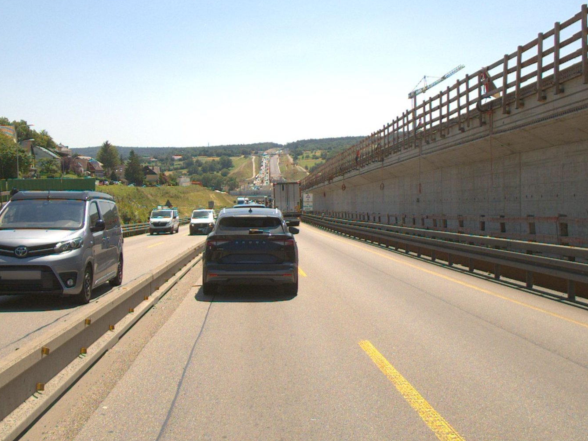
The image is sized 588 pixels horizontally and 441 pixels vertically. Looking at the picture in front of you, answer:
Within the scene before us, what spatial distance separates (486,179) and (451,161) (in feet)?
12.5

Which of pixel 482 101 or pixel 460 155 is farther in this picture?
pixel 460 155

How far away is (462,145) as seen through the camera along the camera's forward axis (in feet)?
91.7

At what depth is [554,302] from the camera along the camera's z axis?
12607 mm

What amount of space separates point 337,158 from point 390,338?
5887 cm

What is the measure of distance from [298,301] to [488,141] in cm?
1508

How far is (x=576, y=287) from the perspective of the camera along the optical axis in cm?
1349

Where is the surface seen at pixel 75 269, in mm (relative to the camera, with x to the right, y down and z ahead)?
(-3927, 840, 12637)

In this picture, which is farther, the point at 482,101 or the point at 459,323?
the point at 482,101

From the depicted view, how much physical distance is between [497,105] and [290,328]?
1640 cm

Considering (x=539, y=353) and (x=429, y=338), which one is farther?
(x=429, y=338)

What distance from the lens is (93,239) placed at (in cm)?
1295

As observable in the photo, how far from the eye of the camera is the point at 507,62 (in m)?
22.6

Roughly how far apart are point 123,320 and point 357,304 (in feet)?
14.2

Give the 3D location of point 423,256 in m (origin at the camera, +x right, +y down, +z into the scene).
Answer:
(4.37, 1.18, 24.26)

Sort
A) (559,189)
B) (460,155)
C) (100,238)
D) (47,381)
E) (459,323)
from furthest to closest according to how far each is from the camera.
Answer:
(460,155) > (559,189) > (100,238) > (459,323) > (47,381)

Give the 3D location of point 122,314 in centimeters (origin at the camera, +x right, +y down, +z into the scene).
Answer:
(-223, 116, 918)

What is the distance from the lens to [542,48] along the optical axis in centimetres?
1992

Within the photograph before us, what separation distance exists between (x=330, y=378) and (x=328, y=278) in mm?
10074

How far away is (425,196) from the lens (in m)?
37.8

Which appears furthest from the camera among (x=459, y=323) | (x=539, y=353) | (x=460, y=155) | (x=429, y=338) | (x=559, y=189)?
(x=460, y=155)

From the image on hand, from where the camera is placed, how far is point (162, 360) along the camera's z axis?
7.33 meters

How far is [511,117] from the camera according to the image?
74.0ft
